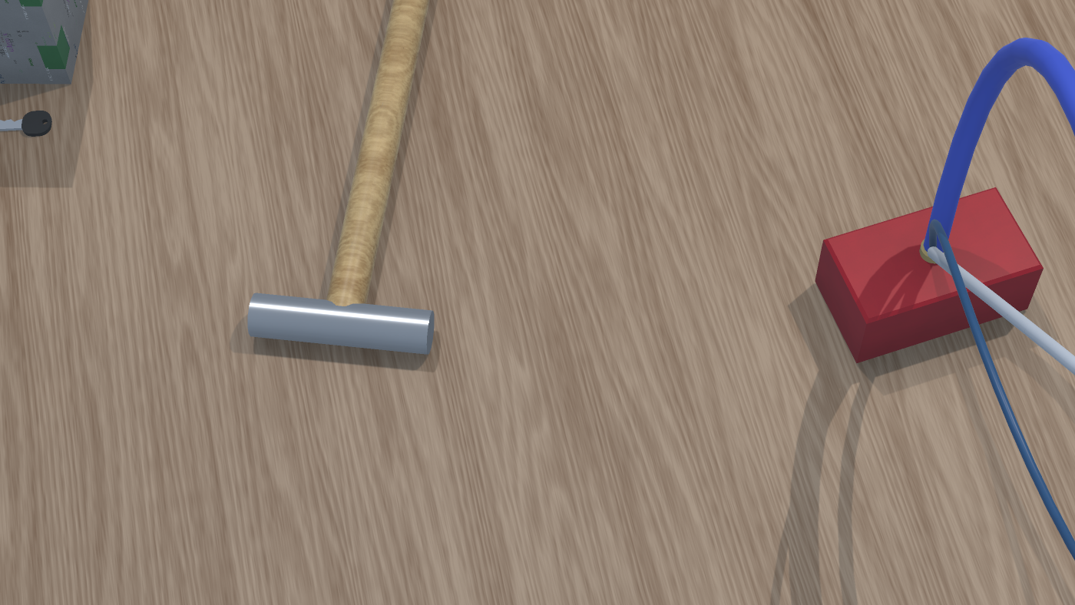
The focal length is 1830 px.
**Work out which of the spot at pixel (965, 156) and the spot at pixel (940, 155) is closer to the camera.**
The spot at pixel (965, 156).

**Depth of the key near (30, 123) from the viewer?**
121.2 centimetres.

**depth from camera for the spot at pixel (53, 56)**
120.7 centimetres.

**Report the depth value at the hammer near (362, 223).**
113.7 centimetres.

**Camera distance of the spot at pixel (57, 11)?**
119.9 centimetres.

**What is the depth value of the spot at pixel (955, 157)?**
102.8 centimetres.

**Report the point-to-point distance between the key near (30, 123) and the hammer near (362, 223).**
24.9 centimetres.

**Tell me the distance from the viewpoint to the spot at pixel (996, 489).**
106.0 centimetres.

